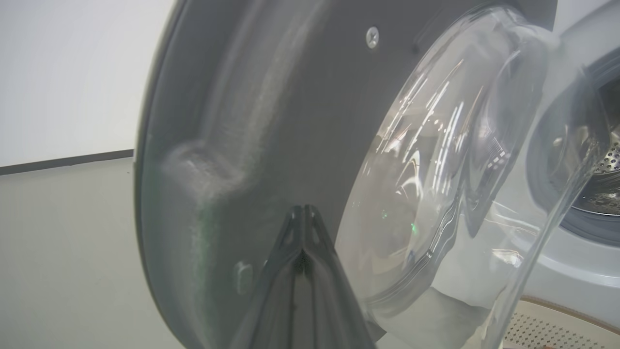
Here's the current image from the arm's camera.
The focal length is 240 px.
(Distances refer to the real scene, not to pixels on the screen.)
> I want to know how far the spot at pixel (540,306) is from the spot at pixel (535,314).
0.8 inches.
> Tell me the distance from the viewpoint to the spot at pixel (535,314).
18.2 inches.
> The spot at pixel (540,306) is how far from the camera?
17.9 inches.
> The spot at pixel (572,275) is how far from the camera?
16.3 inches.
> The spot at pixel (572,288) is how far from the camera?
16.6 inches.
